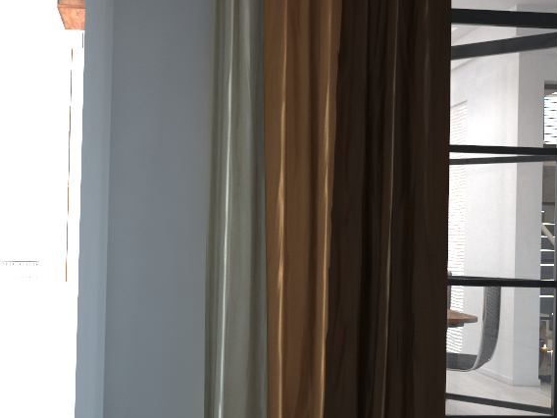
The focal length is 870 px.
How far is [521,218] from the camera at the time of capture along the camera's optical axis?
3.45 meters

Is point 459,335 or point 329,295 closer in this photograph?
point 329,295

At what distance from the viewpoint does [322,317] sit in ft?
9.62

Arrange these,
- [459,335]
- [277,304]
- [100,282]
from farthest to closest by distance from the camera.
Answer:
[459,335] > [277,304] > [100,282]

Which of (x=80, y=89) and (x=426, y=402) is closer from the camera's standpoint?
(x=426, y=402)

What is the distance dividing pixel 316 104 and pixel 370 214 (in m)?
0.42

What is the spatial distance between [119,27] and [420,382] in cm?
158

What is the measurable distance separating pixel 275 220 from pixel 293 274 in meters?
0.20

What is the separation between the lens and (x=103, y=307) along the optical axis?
2717mm

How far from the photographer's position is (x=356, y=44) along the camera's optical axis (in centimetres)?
304

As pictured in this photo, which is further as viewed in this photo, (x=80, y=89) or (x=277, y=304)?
(x=80, y=89)

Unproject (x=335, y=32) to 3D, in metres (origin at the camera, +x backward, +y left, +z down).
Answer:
(-3.07, -0.20, -0.61)

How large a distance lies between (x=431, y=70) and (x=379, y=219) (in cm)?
54

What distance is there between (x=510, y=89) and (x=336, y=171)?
2.87 feet

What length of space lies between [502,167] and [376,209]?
67 cm

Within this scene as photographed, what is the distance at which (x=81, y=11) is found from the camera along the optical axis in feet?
14.5

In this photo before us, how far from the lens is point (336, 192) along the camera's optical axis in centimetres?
303

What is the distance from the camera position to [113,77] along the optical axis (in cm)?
299

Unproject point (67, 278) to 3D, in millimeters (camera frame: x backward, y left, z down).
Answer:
(-5247, 1297, 424)

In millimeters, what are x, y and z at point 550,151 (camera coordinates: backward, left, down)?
(-3471, -1050, -221)

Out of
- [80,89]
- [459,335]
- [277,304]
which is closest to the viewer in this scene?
[277,304]

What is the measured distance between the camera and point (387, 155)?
9.78 feet

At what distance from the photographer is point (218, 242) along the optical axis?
299 centimetres
